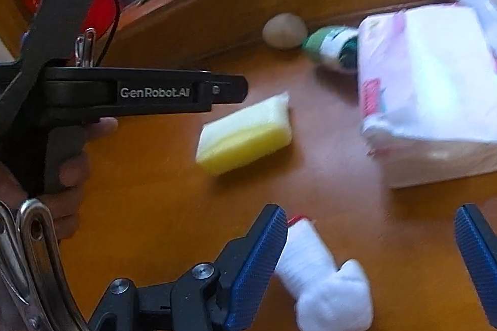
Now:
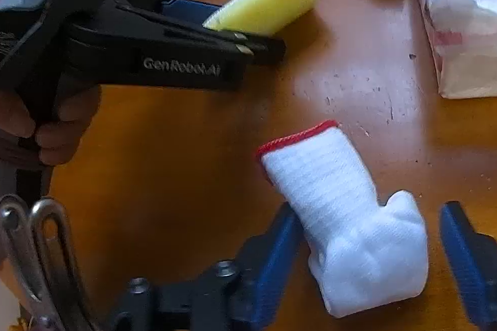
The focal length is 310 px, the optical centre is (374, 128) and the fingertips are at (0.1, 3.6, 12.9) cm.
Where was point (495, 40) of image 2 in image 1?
[414, 151]
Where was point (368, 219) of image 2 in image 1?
[323, 281]
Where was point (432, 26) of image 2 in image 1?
[368, 145]
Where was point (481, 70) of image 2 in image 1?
[413, 169]
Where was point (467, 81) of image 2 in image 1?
[404, 177]
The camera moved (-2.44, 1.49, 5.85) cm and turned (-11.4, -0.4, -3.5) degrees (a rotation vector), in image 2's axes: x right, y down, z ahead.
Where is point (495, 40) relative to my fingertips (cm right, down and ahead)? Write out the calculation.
Same point in image 1: (414, 151)
Lens distortion: too large to triangulate
Estimated depth ≈ 11.4 cm
Right of the camera ≈ 4.9 cm
Down from the camera ≈ -3.5 cm
From the fingertips = (right, down, depth) − fingertips = (4.9, -3.5, 11.4) − (0.1, 3.6, 12.9) = (4.8, -7.1, -1.5) cm
Between the fingers? no
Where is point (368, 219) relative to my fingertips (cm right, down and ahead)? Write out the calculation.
Same point in image 1: (323, 281)
Lens distortion: too large to triangulate
Estimated depth ≈ 10.0 cm
Right of the camera = (x − centre x) × depth ÷ focal length = (368 − 374) × 10.0 ÷ 310 = -0.2 cm
Down from the camera = (y − centre y) × depth ÷ focal length = (219 − 128) × 10.0 ÷ 310 = 2.9 cm
From the fingertips = (right, down, depth) − fingertips = (-0.2, 2.9, 10.0) − (0.1, 3.6, 12.9) = (-0.3, -0.7, -2.9) cm
Between the fingers? maybe
